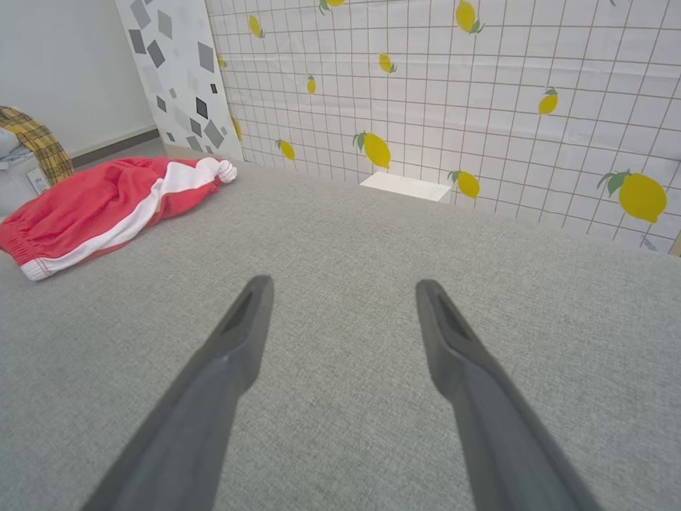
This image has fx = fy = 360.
1. Pick the farther one: the spot at 163,56 or the spot at 613,43.
The spot at 163,56 is the farther one.
2. Pick the farther one: the spot at 655,332 or the spot at 630,493.
The spot at 655,332 is the farther one.
3. Pick the farther one: the spot at 364,280 or the spot at 606,22.
The spot at 606,22 is the farther one.
4. Can you tell how far the spot at 634,177 is from the camera, in cm?
That's 66.5 centimeters.
